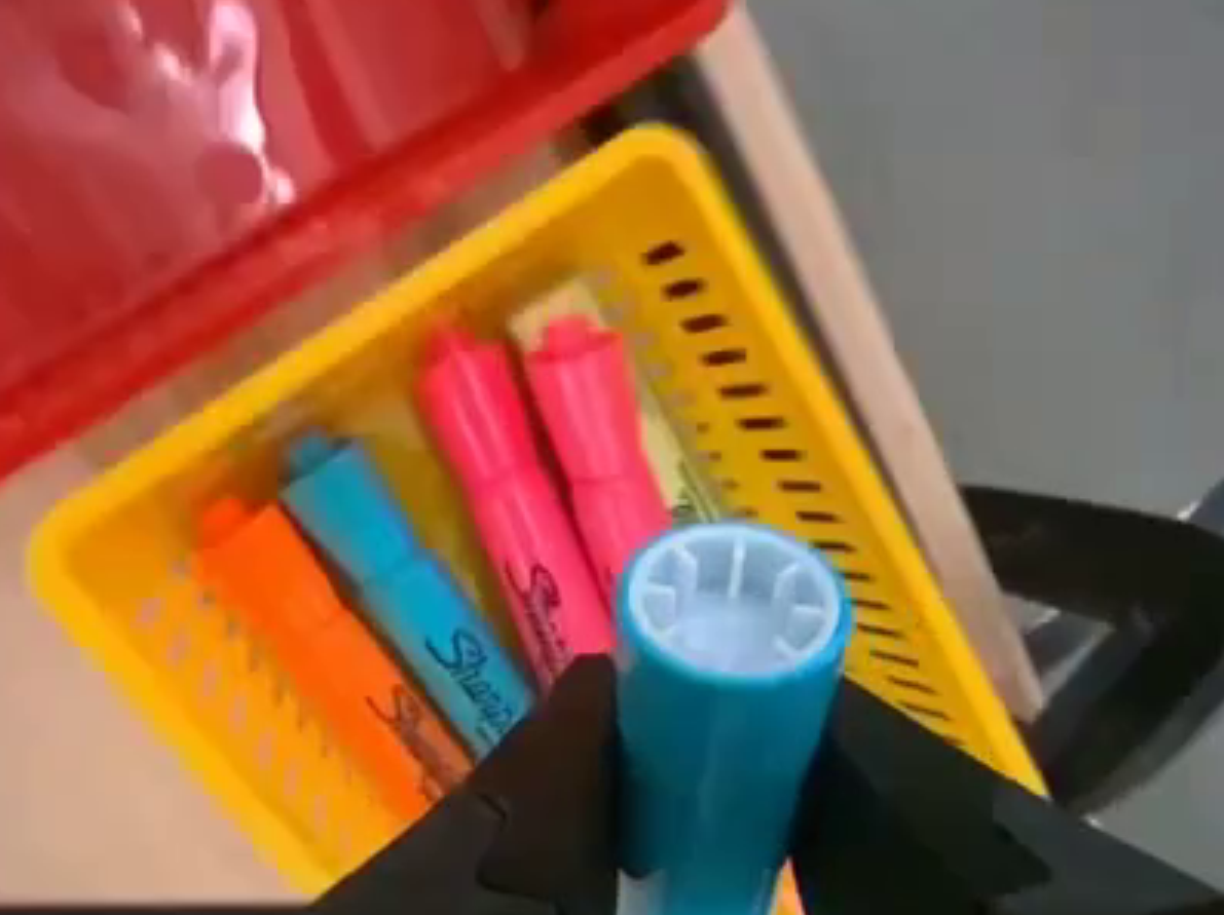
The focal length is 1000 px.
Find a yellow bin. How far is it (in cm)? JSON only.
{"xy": [630, 223], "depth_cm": 16.4}
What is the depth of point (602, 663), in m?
0.104
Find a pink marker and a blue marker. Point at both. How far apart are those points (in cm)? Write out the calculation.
Pink marker: at (470, 405), depth ~ 18.0 cm
Blue marker: at (346, 512), depth ~ 17.8 cm
Gap across the image ~ 2.9 cm
Depth gap = 18.0 - 17.8 = 0.2 cm
Distance = sqrt(gap across the image**2 + depth gap**2) = sqrt(2.9**2 + 0.2**2) = 2.9 cm
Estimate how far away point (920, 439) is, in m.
0.232
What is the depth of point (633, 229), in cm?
16.4
